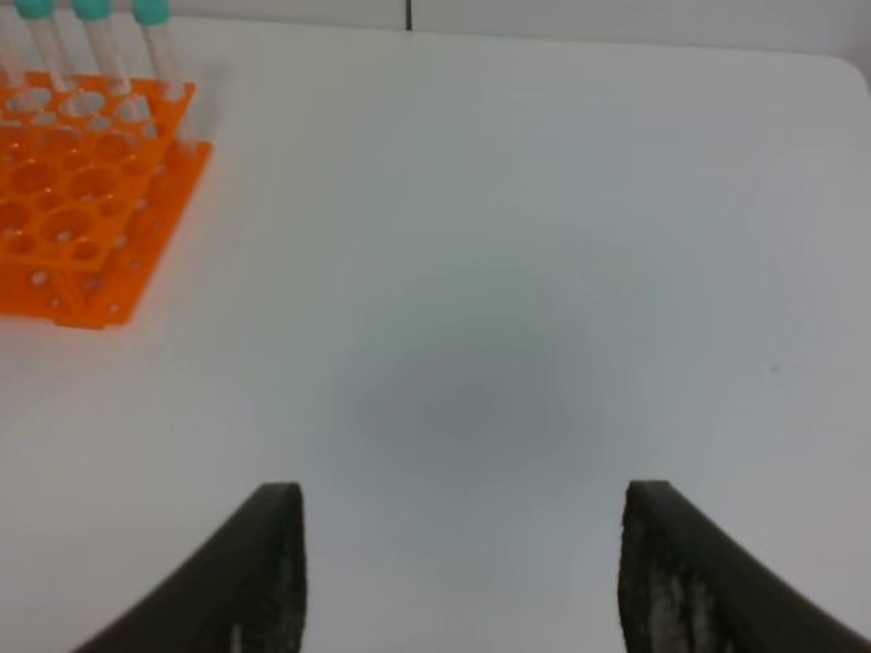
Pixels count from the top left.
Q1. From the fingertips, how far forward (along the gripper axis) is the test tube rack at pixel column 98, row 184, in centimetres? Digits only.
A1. 36.3

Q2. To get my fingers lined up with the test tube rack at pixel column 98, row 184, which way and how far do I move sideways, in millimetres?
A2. left: 179

